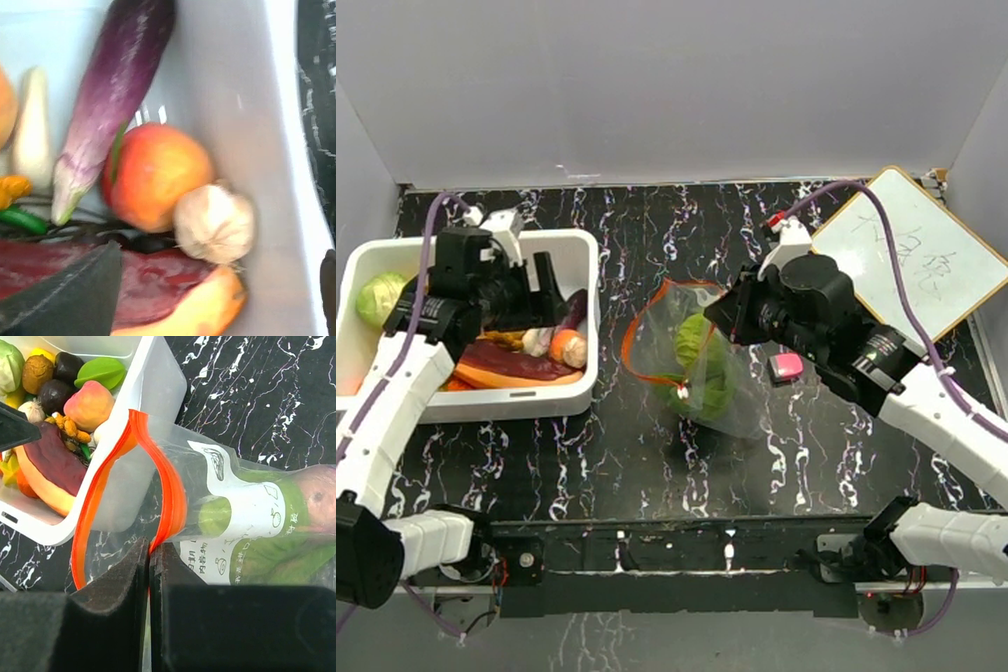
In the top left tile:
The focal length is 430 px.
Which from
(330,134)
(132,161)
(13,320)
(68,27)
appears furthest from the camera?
(330,134)

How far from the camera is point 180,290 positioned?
9.93 inches

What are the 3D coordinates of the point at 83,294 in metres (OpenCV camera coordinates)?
(-0.022, 0.033, 0.114)

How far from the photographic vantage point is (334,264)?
120mm

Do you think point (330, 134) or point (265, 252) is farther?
point (330, 134)

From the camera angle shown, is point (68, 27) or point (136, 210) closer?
point (136, 210)

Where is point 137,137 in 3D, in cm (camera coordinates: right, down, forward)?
(-1.7, -1.8, 26.5)

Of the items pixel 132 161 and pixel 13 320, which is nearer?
pixel 13 320

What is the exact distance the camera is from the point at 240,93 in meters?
0.23

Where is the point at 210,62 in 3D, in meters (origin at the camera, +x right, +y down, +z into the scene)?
(0.027, -0.064, 0.267)

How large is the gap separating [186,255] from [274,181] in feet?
0.25

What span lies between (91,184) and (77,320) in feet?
0.59

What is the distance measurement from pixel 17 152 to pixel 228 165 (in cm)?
12.8

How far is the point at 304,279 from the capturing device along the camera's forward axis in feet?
0.66

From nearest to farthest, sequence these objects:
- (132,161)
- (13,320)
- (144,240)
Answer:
(13,320), (132,161), (144,240)

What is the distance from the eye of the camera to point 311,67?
35.6cm

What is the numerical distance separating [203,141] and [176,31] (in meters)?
0.08

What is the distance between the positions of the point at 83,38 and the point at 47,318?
0.826 ft

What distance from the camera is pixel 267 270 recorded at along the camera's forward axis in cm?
24.0

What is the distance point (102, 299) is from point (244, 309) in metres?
0.17

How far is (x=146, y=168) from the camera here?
254mm

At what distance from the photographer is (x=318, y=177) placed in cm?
35.8

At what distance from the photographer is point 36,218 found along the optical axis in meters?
0.29
